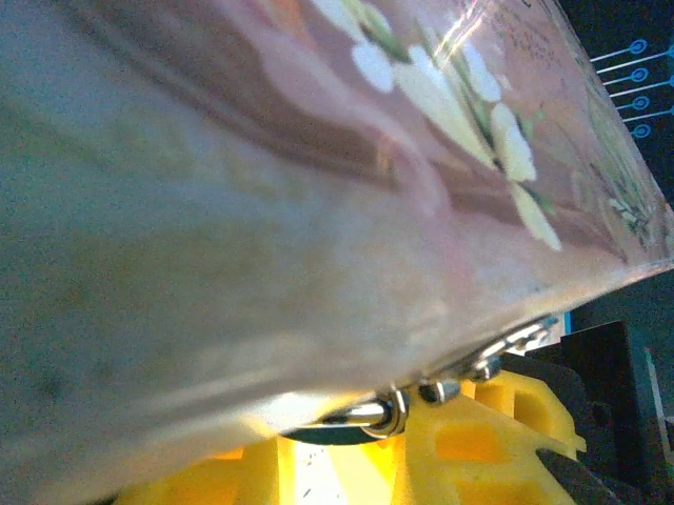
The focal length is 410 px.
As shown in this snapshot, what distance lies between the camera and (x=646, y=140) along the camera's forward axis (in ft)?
1.78

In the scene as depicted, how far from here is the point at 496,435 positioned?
0.07 m

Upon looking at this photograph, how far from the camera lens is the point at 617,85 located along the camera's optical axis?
1.837ft

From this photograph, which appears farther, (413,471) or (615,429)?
(615,429)

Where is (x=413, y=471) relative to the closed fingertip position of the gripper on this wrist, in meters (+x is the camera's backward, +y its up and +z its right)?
(0.036, 0.003, 0.009)

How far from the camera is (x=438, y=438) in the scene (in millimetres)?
69

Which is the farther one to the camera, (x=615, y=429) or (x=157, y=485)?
(x=615, y=429)

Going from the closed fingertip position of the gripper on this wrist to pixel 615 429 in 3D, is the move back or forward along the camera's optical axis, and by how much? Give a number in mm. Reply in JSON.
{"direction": "forward", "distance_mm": 23}

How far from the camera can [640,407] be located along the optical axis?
116 mm

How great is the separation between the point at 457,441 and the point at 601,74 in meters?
0.68

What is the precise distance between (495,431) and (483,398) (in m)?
0.05

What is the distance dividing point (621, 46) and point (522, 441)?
683mm

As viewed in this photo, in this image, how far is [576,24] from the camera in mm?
589

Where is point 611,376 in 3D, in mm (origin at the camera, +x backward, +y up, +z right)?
(-126, -38, 85)

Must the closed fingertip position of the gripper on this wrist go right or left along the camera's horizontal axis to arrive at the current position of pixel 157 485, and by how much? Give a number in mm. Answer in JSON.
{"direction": "left", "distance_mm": 25}

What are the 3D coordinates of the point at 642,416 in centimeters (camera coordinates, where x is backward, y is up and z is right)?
(-11.5, -4.7, 8.7)

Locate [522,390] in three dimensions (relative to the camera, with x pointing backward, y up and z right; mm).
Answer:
(-111, -38, 51)

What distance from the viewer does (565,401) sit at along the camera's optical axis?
11.3 centimetres

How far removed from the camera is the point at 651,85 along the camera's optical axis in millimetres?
535

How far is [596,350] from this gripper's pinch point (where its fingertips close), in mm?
94

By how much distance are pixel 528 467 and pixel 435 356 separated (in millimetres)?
20

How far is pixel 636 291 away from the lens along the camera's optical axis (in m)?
0.56

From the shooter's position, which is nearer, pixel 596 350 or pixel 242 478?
pixel 242 478
